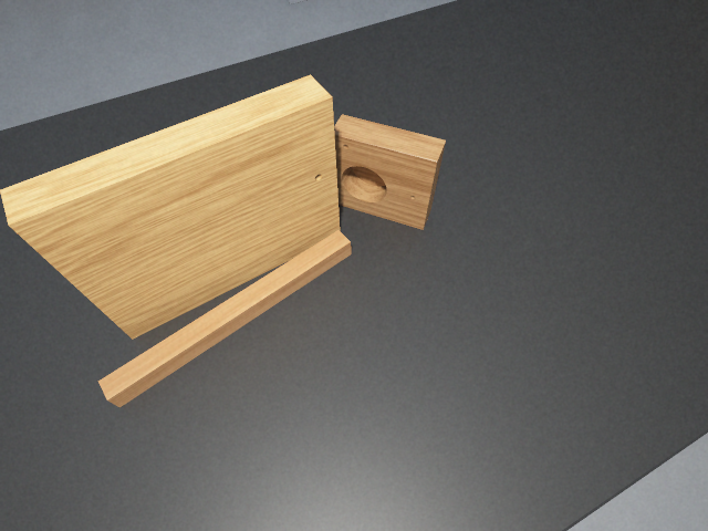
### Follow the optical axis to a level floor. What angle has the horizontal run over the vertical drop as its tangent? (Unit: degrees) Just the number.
33

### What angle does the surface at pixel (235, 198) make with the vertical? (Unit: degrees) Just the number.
0

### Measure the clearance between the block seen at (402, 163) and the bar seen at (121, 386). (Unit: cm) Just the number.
5

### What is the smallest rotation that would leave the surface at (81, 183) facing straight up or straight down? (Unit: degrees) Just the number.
0

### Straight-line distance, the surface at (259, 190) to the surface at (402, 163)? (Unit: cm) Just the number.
13

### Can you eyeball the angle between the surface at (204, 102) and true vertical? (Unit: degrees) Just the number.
90

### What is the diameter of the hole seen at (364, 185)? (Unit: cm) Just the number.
5

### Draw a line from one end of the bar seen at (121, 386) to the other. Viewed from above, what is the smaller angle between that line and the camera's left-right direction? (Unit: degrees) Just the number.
39

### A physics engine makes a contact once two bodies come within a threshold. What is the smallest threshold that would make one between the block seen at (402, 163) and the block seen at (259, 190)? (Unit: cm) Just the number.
2

